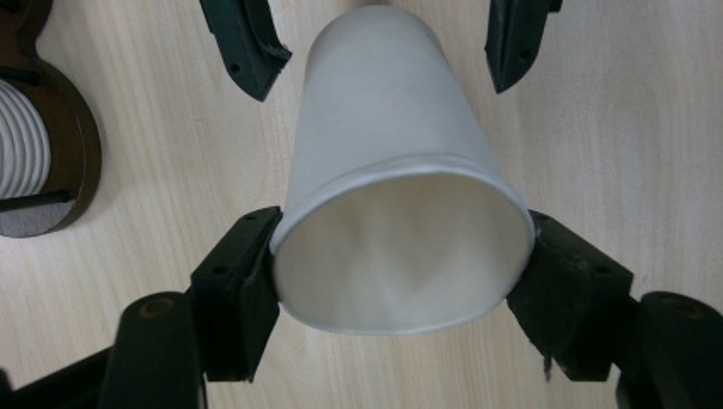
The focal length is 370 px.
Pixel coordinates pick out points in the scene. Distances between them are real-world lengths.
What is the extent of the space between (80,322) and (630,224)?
32.2 centimetres

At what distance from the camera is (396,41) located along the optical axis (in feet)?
0.314

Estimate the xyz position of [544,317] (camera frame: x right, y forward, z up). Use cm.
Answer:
(3.7, 7.4, -2.3)

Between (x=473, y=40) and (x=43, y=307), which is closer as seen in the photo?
(x=473, y=40)

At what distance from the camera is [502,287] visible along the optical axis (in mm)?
81

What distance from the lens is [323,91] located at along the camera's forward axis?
0.089 metres

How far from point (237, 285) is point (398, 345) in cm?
16.3

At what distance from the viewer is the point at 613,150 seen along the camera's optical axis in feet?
0.573

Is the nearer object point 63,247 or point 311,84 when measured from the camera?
point 311,84

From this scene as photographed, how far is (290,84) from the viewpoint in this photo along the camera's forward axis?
19.1cm

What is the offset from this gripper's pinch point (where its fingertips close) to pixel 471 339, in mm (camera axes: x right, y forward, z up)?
(50, 86, -66)

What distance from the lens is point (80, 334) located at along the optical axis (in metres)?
0.236

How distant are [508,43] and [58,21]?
24.1 centimetres

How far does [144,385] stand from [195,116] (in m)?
0.182

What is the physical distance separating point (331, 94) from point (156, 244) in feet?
0.594

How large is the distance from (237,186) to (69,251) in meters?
0.122

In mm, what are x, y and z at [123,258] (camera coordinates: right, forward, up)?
(-144, 222, -32)

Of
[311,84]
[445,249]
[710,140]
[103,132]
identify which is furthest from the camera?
[103,132]

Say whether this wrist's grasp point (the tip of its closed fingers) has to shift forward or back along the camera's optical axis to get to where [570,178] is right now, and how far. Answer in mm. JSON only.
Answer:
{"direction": "forward", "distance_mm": 66}

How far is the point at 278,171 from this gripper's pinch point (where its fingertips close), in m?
0.104

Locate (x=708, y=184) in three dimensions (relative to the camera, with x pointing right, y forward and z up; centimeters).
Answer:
(16.2, 17.2, 0.9)

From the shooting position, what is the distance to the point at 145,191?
213 millimetres

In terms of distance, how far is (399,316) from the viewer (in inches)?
3.33

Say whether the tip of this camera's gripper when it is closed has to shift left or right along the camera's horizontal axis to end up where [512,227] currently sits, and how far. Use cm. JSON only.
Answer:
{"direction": "right", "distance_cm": 2.0}

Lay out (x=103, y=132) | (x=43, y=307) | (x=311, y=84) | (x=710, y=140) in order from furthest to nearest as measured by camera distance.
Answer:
1. (x=43, y=307)
2. (x=103, y=132)
3. (x=710, y=140)
4. (x=311, y=84)

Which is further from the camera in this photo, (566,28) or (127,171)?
(127,171)

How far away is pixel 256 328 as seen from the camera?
0.069 meters
